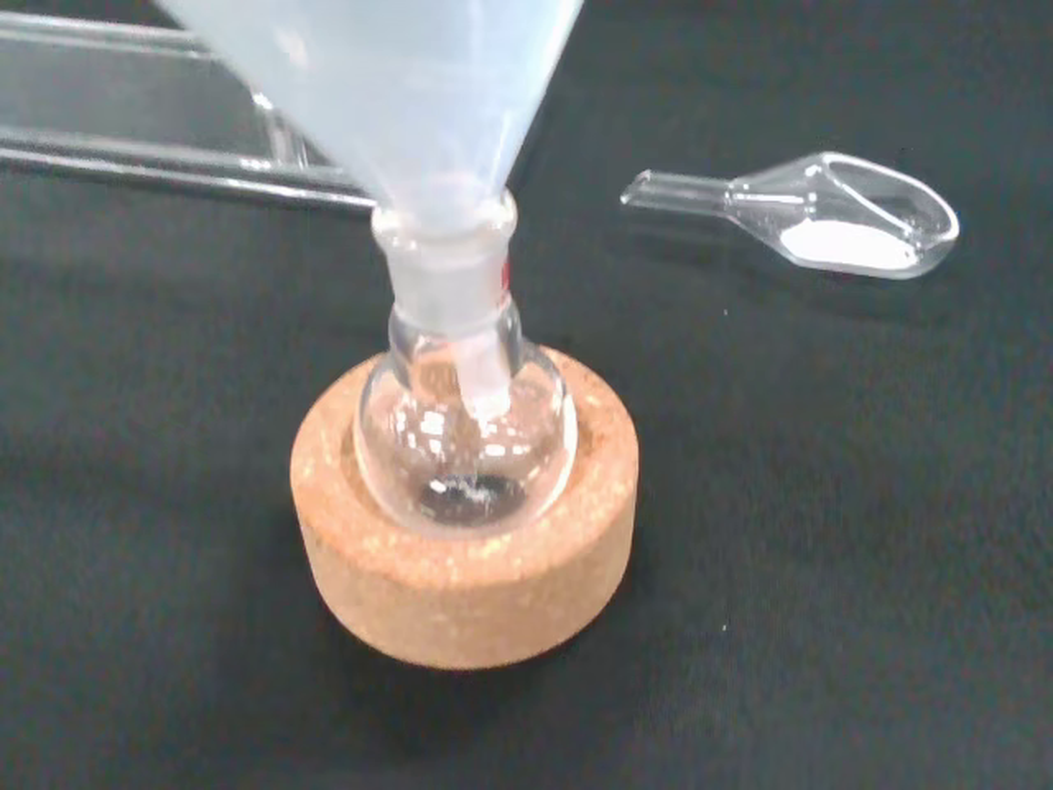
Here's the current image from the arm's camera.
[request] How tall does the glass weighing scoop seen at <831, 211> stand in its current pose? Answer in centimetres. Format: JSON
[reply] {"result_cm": 2.8}
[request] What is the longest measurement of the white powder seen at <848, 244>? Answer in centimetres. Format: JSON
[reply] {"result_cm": 4.1}
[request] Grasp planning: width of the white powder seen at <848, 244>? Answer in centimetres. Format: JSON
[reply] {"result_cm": 1.3}
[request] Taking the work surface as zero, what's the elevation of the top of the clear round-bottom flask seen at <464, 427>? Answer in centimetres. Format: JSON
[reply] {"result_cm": 9.3}
